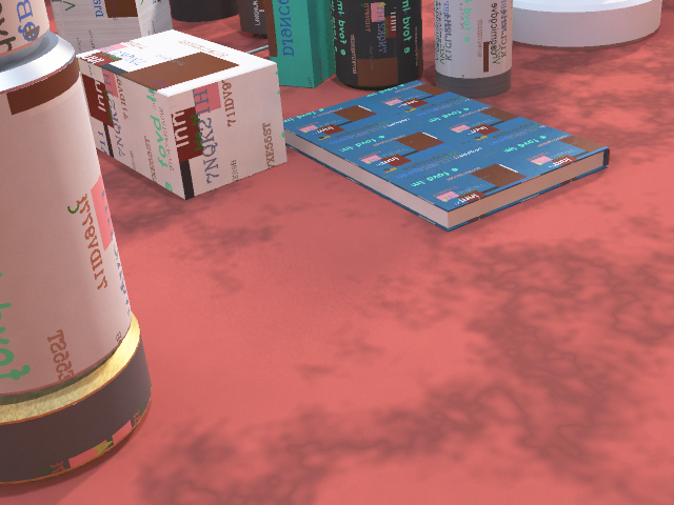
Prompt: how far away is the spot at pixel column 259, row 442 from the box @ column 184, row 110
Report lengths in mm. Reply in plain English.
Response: Measured point to point, the box @ column 184, row 110 and the spot at pixel column 259, row 442 are 231 mm apart.

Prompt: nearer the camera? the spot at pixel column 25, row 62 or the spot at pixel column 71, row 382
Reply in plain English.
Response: Of the spot at pixel column 25, row 62 and the spot at pixel column 71, row 382, the shallower in depth is the spot at pixel column 25, row 62.

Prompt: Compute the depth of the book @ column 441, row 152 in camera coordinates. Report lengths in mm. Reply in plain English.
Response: From the viewpoint of this photo, the book @ column 441, row 152 is 520 mm away.

